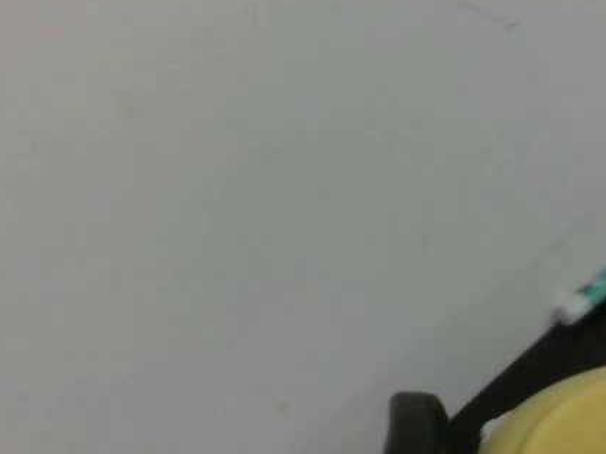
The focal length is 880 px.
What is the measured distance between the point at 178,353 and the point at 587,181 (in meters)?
0.369

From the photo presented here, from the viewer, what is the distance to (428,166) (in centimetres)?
60.2

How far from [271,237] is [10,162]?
6.44 inches

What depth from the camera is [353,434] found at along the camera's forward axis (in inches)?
25.00

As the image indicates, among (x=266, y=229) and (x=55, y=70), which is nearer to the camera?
(x=55, y=70)

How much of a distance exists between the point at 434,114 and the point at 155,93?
0.203 metres

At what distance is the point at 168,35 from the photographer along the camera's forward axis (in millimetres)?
471

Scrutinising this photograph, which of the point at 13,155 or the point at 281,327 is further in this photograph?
the point at 281,327

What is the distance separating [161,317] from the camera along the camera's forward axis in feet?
1.694

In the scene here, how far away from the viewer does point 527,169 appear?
25.97 inches

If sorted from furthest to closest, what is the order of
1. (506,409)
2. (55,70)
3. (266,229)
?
(506,409) > (266,229) > (55,70)

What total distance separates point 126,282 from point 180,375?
0.243ft

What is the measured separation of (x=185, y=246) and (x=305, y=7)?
0.155 meters

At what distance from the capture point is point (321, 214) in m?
0.562

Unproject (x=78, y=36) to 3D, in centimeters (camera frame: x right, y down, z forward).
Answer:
(-11.1, -9.4, 44.6)

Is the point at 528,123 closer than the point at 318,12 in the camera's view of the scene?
No

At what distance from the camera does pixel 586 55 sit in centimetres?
66.0

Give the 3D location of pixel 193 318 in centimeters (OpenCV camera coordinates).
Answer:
(-6.6, 5.5, 52.9)

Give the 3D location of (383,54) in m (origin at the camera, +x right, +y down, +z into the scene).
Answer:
(0.051, -0.109, 0.554)

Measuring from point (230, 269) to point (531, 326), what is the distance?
0.303 metres

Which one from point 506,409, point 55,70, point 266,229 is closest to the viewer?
point 55,70

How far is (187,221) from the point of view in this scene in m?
0.508

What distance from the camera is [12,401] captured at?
47.9 centimetres
